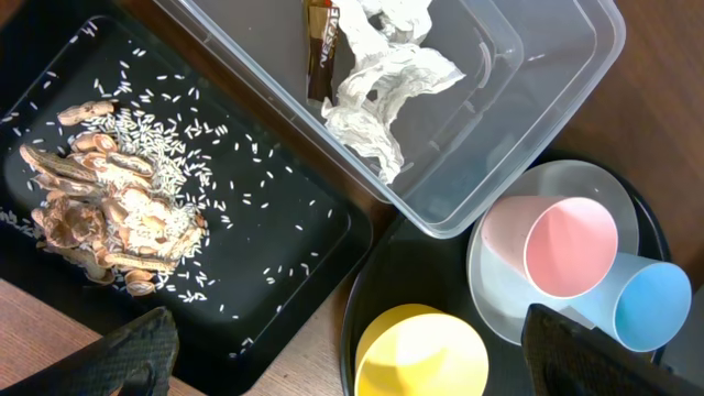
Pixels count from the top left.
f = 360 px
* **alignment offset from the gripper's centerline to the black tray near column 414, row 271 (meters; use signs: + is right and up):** 0.056, -0.135
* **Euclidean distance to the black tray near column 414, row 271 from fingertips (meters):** 0.248
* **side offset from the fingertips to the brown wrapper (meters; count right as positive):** -0.021
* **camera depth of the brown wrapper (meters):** 0.249
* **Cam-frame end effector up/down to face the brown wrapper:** up
